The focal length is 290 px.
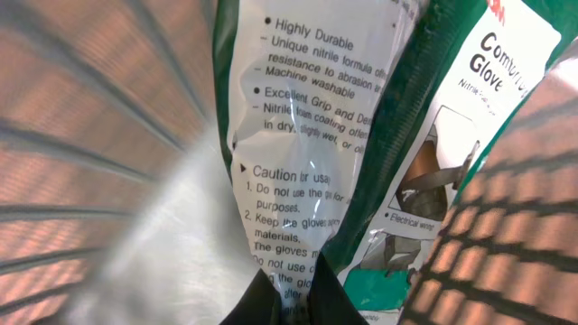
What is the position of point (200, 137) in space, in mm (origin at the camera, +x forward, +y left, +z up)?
(278, 87, 24)

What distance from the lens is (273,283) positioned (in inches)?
2.73

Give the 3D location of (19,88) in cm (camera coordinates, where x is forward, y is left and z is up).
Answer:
(20.5, 19.2, 5.2)

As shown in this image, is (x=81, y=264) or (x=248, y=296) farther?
(x=81, y=264)

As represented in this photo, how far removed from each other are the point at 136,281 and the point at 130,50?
0.195 metres

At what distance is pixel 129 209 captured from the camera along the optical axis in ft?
0.813

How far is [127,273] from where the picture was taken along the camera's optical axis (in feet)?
0.850

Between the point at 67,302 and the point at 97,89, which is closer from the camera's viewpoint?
the point at 97,89

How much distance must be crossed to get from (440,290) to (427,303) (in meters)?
0.014

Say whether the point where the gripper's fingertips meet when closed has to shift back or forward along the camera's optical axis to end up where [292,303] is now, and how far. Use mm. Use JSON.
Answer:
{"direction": "back", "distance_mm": 27}

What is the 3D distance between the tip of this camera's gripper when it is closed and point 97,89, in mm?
198

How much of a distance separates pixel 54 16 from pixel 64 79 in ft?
0.157

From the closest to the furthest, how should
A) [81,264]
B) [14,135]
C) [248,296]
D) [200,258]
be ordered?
[248,296] < [14,135] < [81,264] < [200,258]

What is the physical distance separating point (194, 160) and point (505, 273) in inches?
10.27

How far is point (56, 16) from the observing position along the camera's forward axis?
8.38 inches

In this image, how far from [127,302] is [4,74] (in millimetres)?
201

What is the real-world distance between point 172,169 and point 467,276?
0.257 meters

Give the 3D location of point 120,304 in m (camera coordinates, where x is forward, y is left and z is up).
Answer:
(0.255, 0.150, -0.125)

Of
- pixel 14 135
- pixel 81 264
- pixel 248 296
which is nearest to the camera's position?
pixel 248 296

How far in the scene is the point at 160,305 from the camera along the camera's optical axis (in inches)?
10.33

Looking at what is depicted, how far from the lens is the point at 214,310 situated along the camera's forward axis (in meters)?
0.274

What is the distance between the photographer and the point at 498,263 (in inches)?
7.82

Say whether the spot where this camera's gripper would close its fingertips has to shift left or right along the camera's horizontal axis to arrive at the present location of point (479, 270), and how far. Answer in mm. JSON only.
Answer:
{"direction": "right", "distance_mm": 134}

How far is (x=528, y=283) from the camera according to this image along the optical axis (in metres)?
0.178

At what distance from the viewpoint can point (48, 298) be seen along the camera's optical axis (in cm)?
22.6

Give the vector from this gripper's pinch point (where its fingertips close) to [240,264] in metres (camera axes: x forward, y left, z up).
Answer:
(0.191, 0.048, -0.066)

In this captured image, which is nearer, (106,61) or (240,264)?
(106,61)
